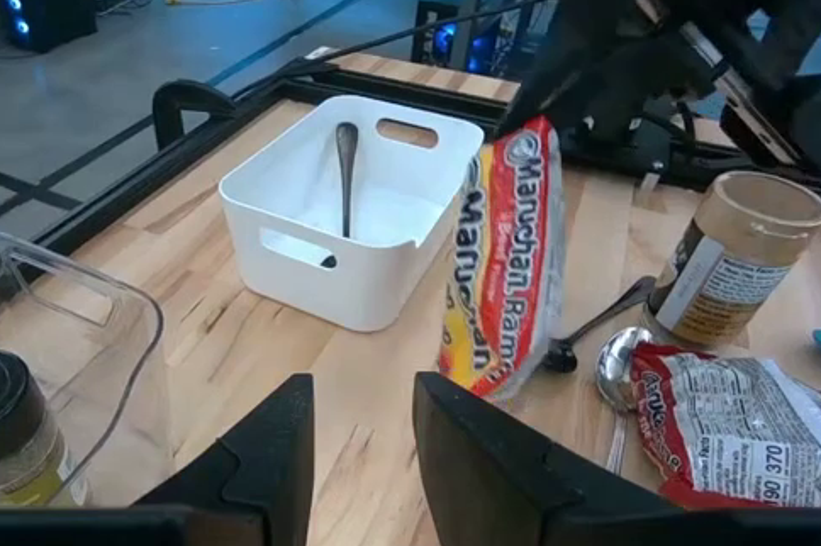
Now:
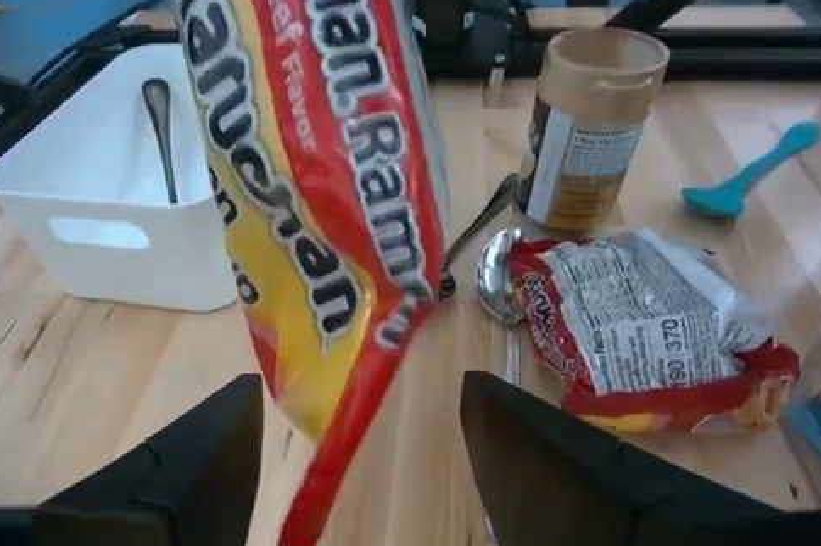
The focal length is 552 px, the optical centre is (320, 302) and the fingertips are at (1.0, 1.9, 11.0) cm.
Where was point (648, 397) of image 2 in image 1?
[738, 503]
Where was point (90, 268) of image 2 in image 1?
[277, 274]
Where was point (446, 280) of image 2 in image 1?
[569, 358]
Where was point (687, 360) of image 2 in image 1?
[784, 484]
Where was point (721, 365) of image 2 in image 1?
[816, 497]
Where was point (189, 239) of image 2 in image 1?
[358, 271]
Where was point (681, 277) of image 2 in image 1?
[794, 412]
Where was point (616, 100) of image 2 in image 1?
[768, 244]
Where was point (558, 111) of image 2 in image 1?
[710, 239]
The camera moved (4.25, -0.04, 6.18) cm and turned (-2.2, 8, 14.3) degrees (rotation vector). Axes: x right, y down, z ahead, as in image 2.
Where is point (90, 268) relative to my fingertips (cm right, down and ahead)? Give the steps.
Same point in image 1: (277, 274)
Lens distortion: small
With the camera's turn undone = (277, 274) rotated by (2.2, -8, -14.3) degrees = (190, 274)
Shift in x = 190 - 90 = 100 px
Pixels from centre = 190 - 320 = -130 px
Depth = (focal length * move right - pixels from centre * move ahead) / shift = (552 * 4.25 - (-130) * 6.18) / 100 = (2346 - (-803.4)) / 100 = 3149.4 / 100 = 31.5 cm
Right of the camera = (x - centre x) * depth / focal length = (90 - 320) * 31.5 / 552 = -13.1 cm
Down from the camera = (y - centre y) * depth / focal length = (268 - 302) * 31.5 / 552 = -1.9 cm
Offset = (right, down, depth) - fingertips = (-13.1, -1.9, 31.5) - (1.0, 1.9, 11.0) = (-14.1, -3.8, 20.5) cm
Between the fingers? no
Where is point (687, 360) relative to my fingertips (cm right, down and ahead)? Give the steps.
Same point in image 1: (784, 484)
Lens distortion: small
With the camera's turn undone = (784, 484) rotated by (2.2, -8, -14.3) degrees = (687, 346)
Shift in y = 346 - 360 = -14 px
Pixels from centre = 346 - 302 = 44 px
Depth = (focal length * move down - pixels from centre * move ahead) / shift = (552 * (-0.04) - 44 * 6.18) / (-14) = (-22.08 - 271.92) / (-14) = -294 / (-14) = 21.0 cm
Right of the camera ~ 14.2 cm
Down from the camera ~ 2.2 cm
Offset = (right, down, depth) - fingertips = (14.2, 2.2, 21.0) - (1.0, 1.9, 11.0) = (13.2, 0.3, 10.0) cm
Between the fingers? no
